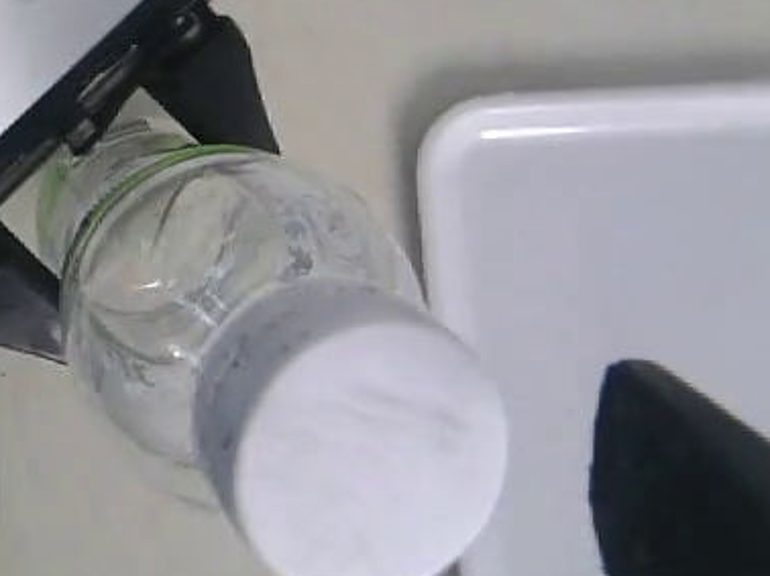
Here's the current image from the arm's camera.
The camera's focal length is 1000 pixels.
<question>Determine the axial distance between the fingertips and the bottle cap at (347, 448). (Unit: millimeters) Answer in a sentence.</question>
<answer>The approach depth from the fingertips to the bottle cap at (347, 448) is about 5 mm.</answer>
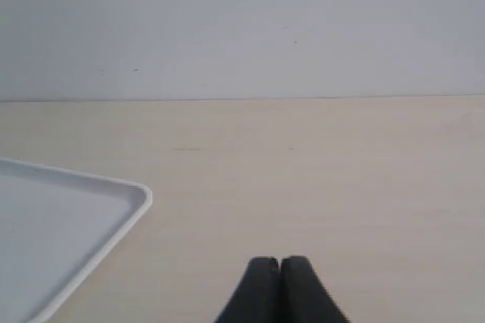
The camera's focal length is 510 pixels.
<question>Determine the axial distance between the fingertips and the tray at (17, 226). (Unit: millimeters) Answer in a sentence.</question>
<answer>The approach depth from the fingertips to the tray at (17, 226) is about 294 mm.</answer>
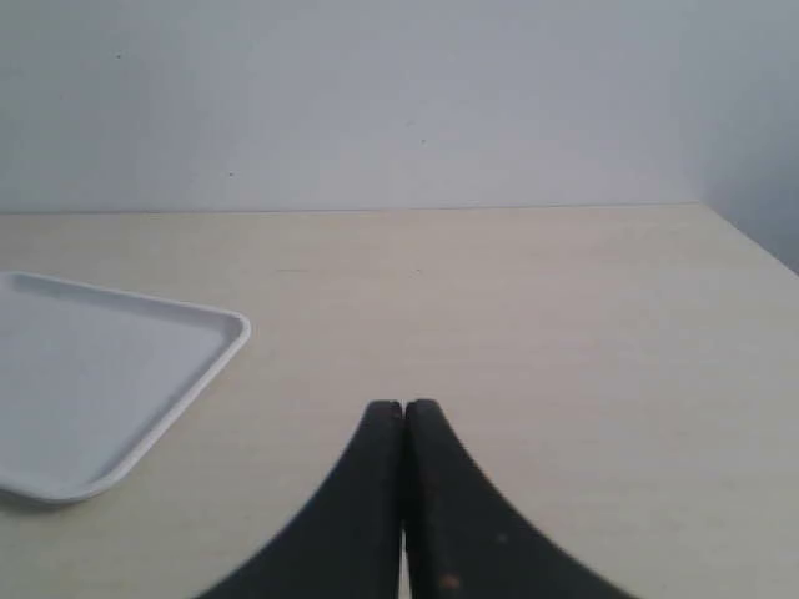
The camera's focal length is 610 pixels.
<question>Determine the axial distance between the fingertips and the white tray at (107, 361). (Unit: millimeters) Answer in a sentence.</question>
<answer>The approach depth from the fingertips to the white tray at (107, 361) is about 298 mm.</answer>
